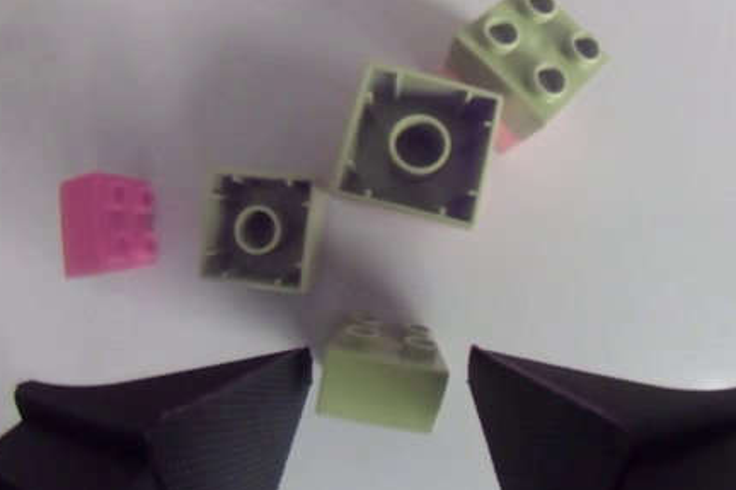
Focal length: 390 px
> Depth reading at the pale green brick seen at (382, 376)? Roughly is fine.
93 mm or so.
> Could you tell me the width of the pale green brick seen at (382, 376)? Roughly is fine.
About 31 mm, judging by the image.
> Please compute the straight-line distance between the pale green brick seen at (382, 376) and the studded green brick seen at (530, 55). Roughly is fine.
roughly 88 mm
